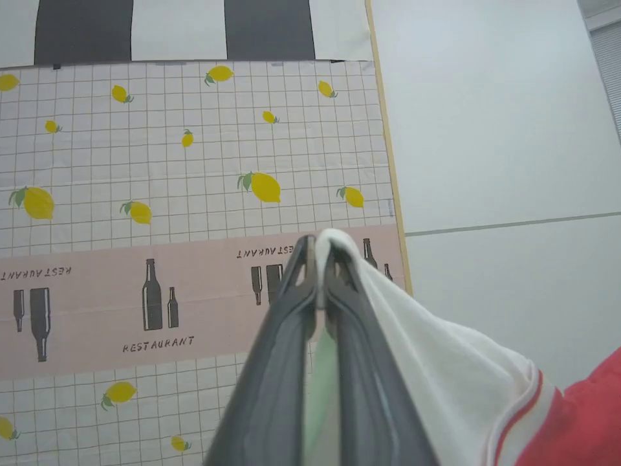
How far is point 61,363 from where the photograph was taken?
63.2 cm

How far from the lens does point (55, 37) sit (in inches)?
31.67

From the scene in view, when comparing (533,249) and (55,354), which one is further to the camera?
(533,249)

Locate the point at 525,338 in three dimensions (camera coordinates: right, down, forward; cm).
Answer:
(76.8, 37.5, 112.0)

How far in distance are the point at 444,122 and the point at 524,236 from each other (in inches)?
20.90

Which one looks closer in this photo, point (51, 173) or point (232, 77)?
point (51, 173)

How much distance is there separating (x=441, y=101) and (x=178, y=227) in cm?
89.9

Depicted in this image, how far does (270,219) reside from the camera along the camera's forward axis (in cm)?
74.6

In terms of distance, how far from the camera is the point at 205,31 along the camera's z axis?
2.831ft

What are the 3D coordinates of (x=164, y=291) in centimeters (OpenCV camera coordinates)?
(-31.4, 12.6, 67.5)

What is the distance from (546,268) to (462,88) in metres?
0.731

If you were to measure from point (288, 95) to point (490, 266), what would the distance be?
2.990ft

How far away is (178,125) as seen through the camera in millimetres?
841

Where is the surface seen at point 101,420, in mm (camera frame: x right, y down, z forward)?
(-425, 383, 630)

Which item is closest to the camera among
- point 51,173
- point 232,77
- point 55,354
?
point 55,354

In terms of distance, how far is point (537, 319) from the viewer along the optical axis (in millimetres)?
1137

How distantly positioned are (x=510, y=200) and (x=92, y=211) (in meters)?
1.344

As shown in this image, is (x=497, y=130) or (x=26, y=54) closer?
(x=26, y=54)

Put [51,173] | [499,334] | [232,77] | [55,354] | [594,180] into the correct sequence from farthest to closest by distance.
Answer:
[594,180], [499,334], [232,77], [51,173], [55,354]

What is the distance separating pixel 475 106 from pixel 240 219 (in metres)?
0.963

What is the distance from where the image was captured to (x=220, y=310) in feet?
2.264

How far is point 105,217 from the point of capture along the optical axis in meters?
0.706

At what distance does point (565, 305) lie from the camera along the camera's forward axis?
1163 millimetres
